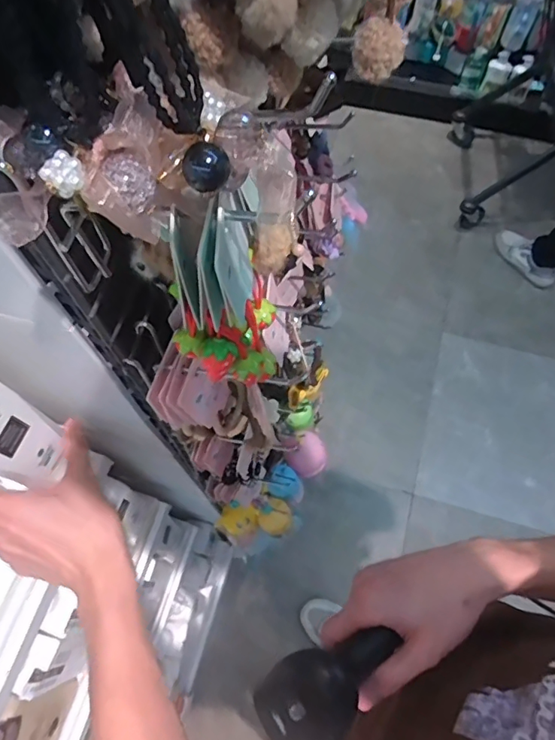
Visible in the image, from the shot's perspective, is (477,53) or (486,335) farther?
(477,53)

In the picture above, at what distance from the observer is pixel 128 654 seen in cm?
32.8

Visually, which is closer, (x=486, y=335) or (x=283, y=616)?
(x=283, y=616)

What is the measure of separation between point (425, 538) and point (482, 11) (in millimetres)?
1746

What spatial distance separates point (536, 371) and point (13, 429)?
5.178 feet

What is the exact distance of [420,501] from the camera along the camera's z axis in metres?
1.45

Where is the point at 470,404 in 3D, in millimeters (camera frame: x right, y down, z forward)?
(598, 108, 1529)

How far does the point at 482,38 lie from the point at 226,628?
210.2cm

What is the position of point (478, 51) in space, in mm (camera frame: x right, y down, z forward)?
(733, -1160, 1795)

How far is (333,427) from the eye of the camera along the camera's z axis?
1488 millimetres

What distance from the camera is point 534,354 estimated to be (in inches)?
63.15

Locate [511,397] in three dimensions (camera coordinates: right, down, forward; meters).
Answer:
(0.734, 0.086, 1.543)

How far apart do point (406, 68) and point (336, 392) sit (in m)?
1.32

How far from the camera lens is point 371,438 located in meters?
1.49

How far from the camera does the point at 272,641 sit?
4.112 feet

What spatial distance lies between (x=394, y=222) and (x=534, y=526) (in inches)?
42.43

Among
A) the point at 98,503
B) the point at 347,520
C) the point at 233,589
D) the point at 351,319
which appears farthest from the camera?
the point at 351,319

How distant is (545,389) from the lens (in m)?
1.55

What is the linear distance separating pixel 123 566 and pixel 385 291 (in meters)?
1.44

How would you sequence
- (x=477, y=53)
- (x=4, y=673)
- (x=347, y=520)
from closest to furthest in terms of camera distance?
(x=4, y=673) < (x=347, y=520) < (x=477, y=53)

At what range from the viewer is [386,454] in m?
1.48

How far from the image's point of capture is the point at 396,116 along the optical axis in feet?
6.31
